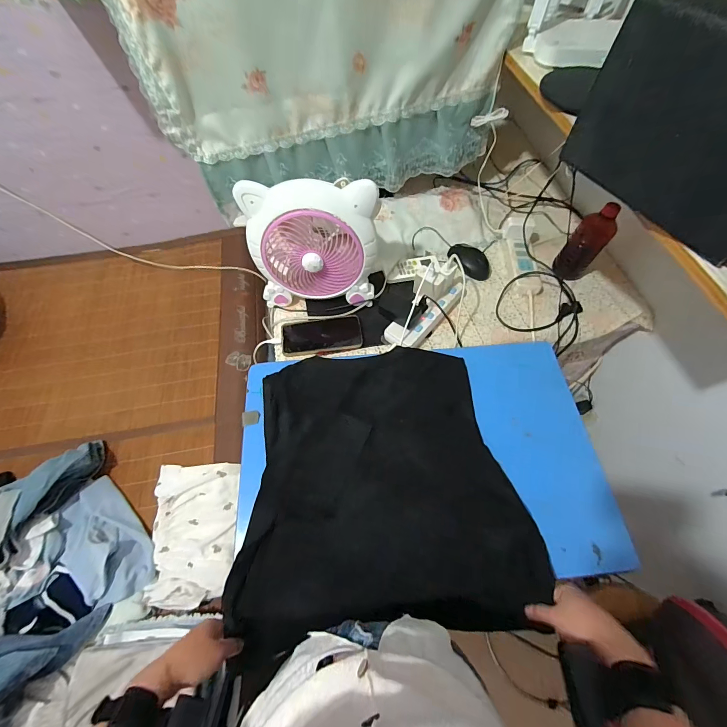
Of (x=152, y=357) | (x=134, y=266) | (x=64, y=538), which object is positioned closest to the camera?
(x=64, y=538)

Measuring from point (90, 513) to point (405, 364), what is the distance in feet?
2.680

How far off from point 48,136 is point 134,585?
1.169 m

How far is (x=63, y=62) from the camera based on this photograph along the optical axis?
80.4cm

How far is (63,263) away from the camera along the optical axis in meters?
1.290

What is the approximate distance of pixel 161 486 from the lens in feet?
2.722

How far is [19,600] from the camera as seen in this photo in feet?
2.269

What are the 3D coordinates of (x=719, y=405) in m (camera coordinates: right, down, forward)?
(0.657, 0.077, 0.631)

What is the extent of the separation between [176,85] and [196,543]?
2.967 feet

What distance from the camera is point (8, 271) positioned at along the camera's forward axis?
122.2 cm

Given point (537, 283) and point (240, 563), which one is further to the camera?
point (537, 283)

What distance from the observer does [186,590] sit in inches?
28.23

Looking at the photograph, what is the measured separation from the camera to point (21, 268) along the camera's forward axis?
124.1cm

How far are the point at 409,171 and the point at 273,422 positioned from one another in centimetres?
64.5

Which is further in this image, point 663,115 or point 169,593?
point 169,593

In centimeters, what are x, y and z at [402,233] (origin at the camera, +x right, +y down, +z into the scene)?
(9.3, -30.6, 80.7)

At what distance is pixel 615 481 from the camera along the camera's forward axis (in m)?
0.879

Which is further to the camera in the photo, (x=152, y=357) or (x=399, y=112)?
(x=152, y=357)

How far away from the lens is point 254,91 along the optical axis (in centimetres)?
60.6

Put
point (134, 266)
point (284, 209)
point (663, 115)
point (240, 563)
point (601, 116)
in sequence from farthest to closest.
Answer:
point (134, 266) → point (284, 209) → point (240, 563) → point (601, 116) → point (663, 115)

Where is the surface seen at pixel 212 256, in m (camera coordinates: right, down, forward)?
(-0.618, -0.438, 1.396)

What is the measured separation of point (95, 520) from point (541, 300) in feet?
3.704

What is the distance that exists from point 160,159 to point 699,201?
128.9 cm
